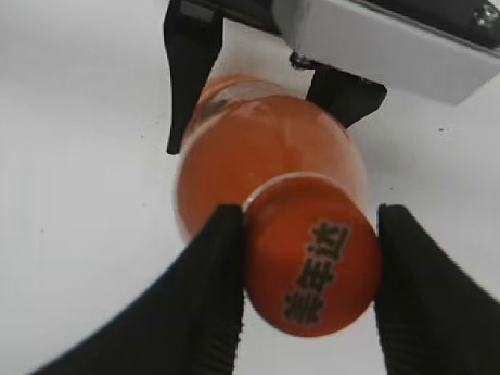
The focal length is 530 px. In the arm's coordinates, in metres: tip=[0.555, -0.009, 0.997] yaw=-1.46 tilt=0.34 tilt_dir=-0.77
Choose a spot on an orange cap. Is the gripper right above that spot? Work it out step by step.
Orange cap: at (312, 260)
Spot straight below the gripper: (311, 249)
Gap right in the image ≈ -0.004 m
Gap up in the image ≈ 0.006 m (measured parallel to the ground, though from here the point appears below the landing spot)
Image right, in the arm's axes = (cos(yaw), sin(yaw)) = (cos(-1.46), sin(-1.46)) = (0.111, -0.994)
Image up, in the arm's axes = (-sin(yaw), cos(yaw)) = (0.994, 0.111)
Move = gap right × image right + gap up × image up = -0.004 × (0.111, -0.994) + 0.006 × (0.994, 0.111) = (0.006, 0.005) m
New position = tip + move = (0.555, -0.009) + (0.006, 0.005) = (0.561, -0.004) m
Distance to move = √(0.006² + 0.005²) = 0.008 m
Lined up (within 0.02 m)? 0.008 < 0.02, so yes
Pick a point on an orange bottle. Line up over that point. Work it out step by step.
Orange bottle: at (263, 150)
Spot straight below the gripper: (311, 249)
Gap right in the image ≈ -0.005 m
Gap up in the image ≈ 0.018 m
Image right, in the arm's axes = (cos(yaw), sin(yaw)) = (cos(-1.46), sin(-1.46)) = (0.111, -0.994)
Image up, in the arm's axes = (-sin(yaw), cos(yaw)) = (0.994, 0.111)
Move = gap right × image right + gap up × image up = -0.005 × (0.111, -0.994) + 0.018 × (0.994, 0.111) = (0.017, 0.007) m
New position = tip + move = (0.555, -0.009) + (0.017, 0.007) = (0.572, -0.002) m
Distance to move = √(0.017² + 0.007²) = 0.018 m
Lined up already (within 0.02 m)? 0.018 < 0.02, so yes
